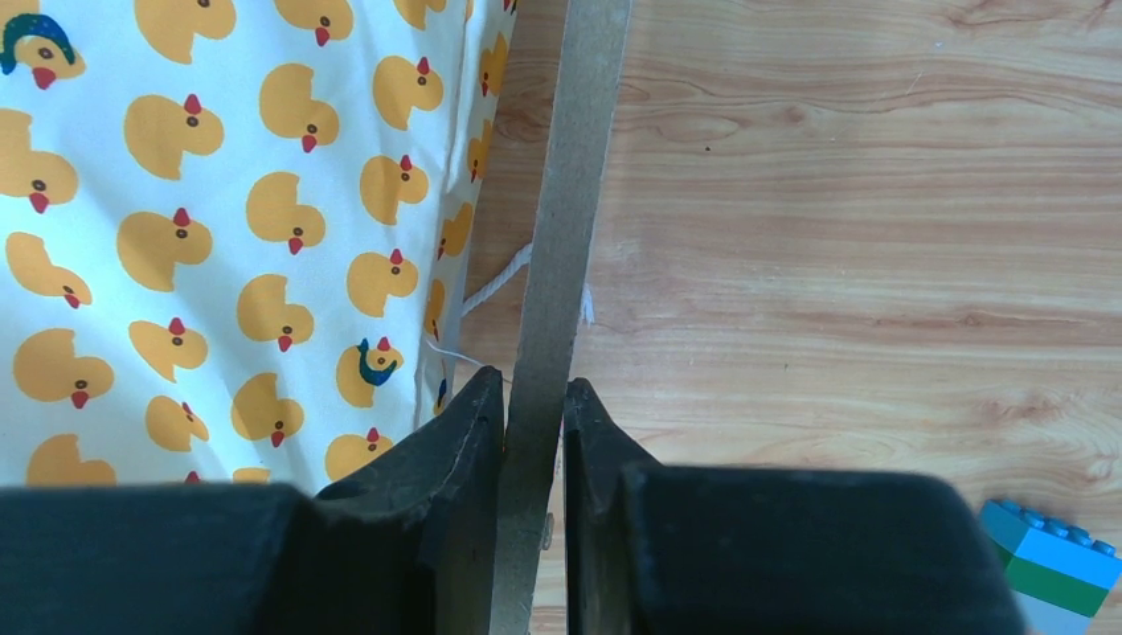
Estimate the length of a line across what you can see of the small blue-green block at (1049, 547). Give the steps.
Actual size ≈ 2.7 cm
Edges: (1043, 565), (1059, 520)
Apparent size = √((1059 − 1043)² + (565 − 520)²) = 48 px
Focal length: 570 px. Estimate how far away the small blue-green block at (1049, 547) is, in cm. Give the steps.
Distance = focal length × actual size ÷ apparent size = 570 × 2.7 ÷ 48 = 32.1 cm
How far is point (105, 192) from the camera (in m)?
0.27
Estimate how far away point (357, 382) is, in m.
0.30
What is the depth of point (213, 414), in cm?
29.5
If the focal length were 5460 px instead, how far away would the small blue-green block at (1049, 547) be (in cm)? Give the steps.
Distance = focal length × actual size ÷ apparent size = 5460 × 2.7 ÷ 48 = 307.1 cm
